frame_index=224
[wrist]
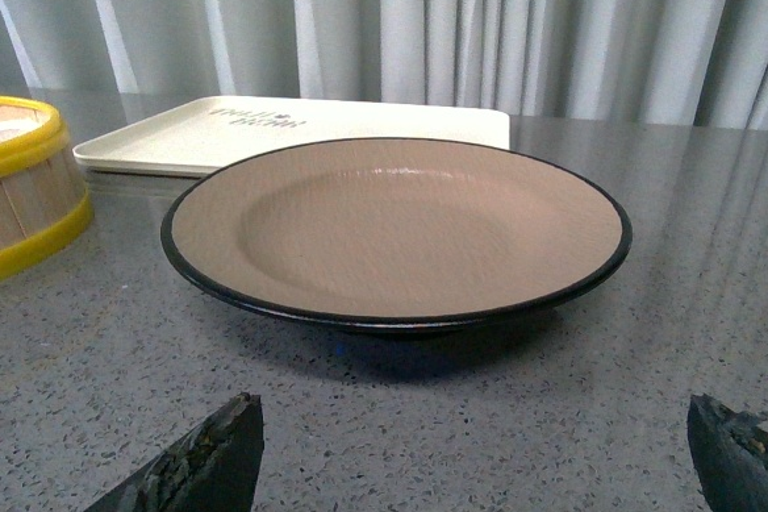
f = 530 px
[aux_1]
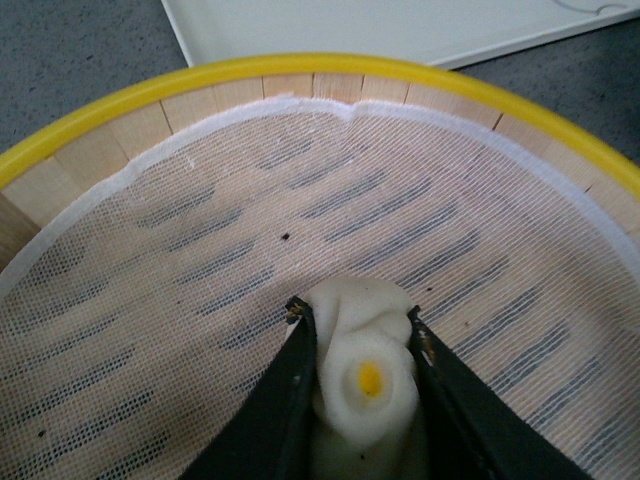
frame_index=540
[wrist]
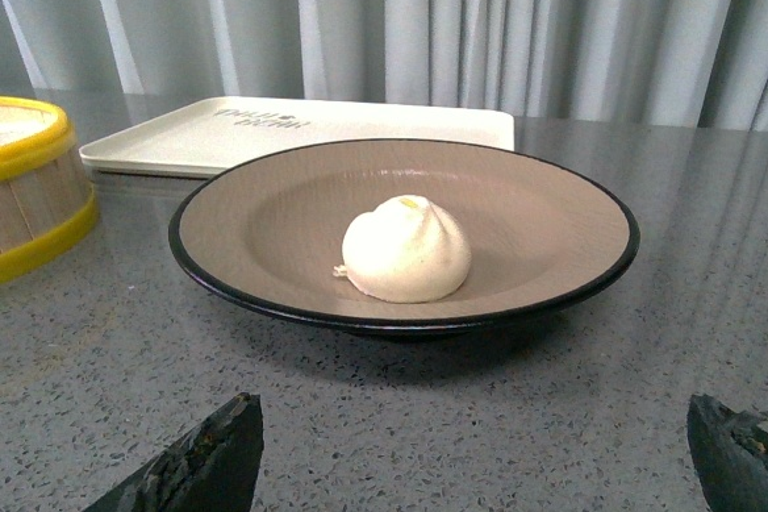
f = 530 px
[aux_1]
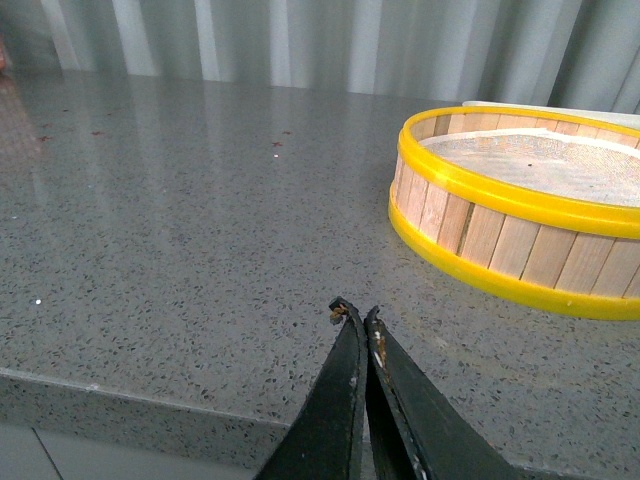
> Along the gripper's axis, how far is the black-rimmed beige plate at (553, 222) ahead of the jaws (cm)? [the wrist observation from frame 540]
Roughly 18.5cm
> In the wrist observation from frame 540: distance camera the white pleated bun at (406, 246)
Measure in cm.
Roughly 21.3cm
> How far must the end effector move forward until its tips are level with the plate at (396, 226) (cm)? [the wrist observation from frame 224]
Roughly 20.7cm
